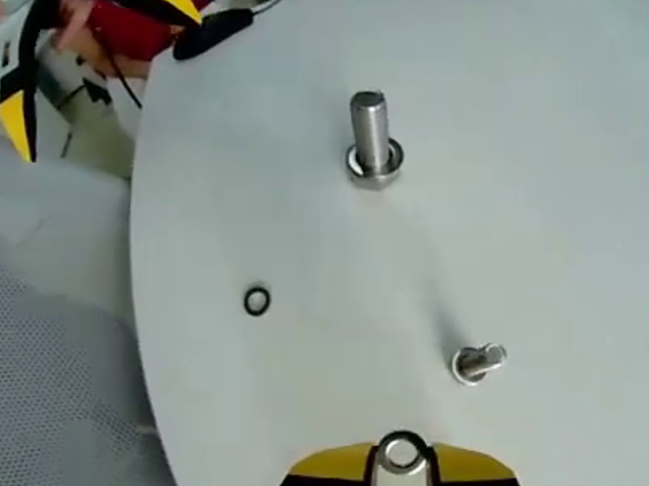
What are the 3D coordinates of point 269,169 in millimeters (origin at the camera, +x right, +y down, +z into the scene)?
(-42, -55, 251)

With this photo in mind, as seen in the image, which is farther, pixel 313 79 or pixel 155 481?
pixel 313 79

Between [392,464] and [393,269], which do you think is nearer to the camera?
[392,464]

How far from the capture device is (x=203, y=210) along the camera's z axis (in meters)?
0.25

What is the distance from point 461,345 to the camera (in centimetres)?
16.7

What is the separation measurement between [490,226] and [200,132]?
258mm

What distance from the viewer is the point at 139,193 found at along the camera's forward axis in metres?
0.28

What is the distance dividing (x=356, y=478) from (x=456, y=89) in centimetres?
28.4

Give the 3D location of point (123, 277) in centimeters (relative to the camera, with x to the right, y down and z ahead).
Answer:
(-17.3, 2.1, 25.4)

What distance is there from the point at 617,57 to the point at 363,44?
0.31 metres

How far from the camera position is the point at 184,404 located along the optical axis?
18.9cm

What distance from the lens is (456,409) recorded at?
15.3cm

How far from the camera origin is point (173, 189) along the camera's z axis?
27.1 cm

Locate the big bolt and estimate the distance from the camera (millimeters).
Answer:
(372, 139), 187 millimeters

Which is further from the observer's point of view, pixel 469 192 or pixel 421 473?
pixel 469 192

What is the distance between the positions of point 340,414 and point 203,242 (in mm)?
150

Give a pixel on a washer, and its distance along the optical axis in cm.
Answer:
[403,454], 11.3 cm

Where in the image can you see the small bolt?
[475,364]

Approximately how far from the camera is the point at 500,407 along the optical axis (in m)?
0.15

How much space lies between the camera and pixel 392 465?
107mm
